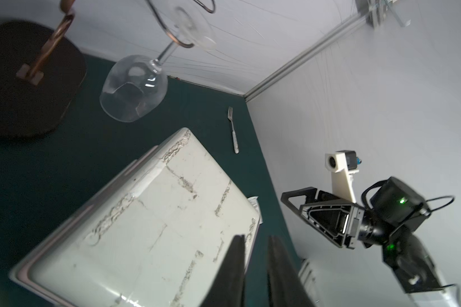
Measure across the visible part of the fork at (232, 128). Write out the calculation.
True size ≈ 17.6 cm
Edge pixels: (229, 107), (236, 153)
Size in pixels = √((236 - 229)² + (153 - 107)²) = 47 px
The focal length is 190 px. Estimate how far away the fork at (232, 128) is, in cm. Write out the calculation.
Depth = focal length · true size / size in pixels = 190 · 17.6 / 47 = 71.1 cm
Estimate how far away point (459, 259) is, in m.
0.550
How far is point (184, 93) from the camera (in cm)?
58.7
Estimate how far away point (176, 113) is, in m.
0.536
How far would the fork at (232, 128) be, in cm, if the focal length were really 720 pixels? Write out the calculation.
Depth = focal length · true size / size in pixels = 720 · 17.6 / 47 = 269.6 cm
